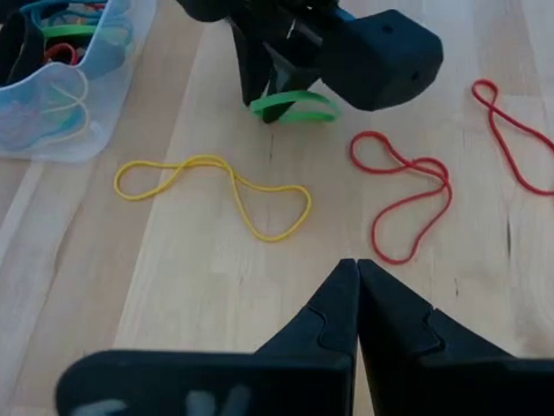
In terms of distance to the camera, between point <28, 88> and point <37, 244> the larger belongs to point <37, 244>.
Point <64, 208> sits 10.2 inches from the camera.
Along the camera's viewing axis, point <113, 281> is 9.3 inches out.
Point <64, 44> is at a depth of 11.1 inches.
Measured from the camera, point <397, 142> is 10.5 inches away.
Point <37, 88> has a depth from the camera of 8.6 inches.
